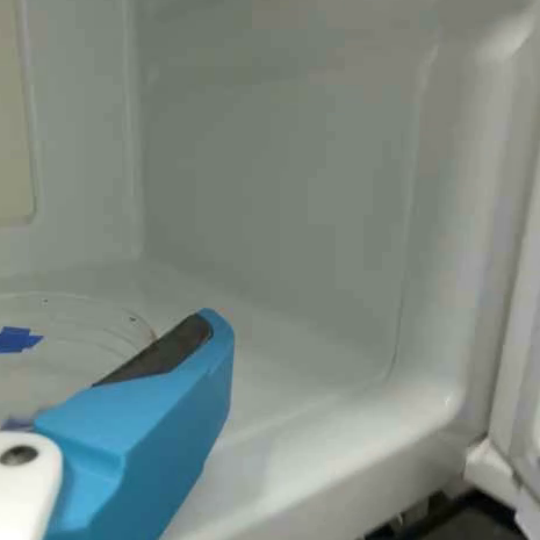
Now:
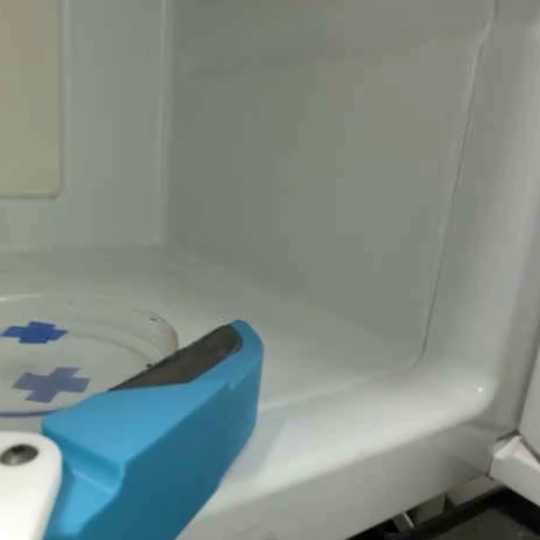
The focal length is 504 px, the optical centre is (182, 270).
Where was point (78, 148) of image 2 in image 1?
[49, 169]
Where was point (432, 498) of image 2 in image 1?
[416, 503]
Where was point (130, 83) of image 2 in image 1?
[98, 102]
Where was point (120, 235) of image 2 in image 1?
[95, 253]
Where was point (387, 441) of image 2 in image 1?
[370, 456]
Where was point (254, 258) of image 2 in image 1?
[231, 273]
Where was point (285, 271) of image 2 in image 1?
[261, 286]
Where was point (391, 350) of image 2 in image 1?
[367, 362]
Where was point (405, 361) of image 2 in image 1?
[381, 373]
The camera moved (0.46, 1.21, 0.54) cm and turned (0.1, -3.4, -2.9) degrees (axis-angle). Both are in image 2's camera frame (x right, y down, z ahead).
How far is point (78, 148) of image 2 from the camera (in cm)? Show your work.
In image 1: (49, 169)
Lens distortion: small
With the camera's turn undone = (49, 169) rotated by (-0.1, 3.4, 2.9) degrees = (86, 166)
Parallax in y = 166 - 148 = 18 px
Pixels from centre = 166 - 270 = -104 px
Depth = (focal length * move down - pixels from centre * move ahead) / parallax = (504 * 1.21 - (-104) * 0.54) / 18 = (609.84 - (-56.16)) / 18 = 666 / 18 = 37.0 cm
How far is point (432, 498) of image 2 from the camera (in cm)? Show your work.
In image 1: (416, 503)
Lens distortion: small
With the camera's turn undone = (416, 503) rotated by (-0.1, 3.4, 2.9) degrees = (441, 524)
Parallax in y = 524 - 498 = 26 px
Pixels from centre = 524 - 270 = 254 px
Depth = (focal length * move down - pixels from centre * move ahead) / parallax = (504 * 1.21 - 254 * 0.54) / 26 = (609.84 - 137.16) / 26 = 472.68 / 26 = 18.2 cm
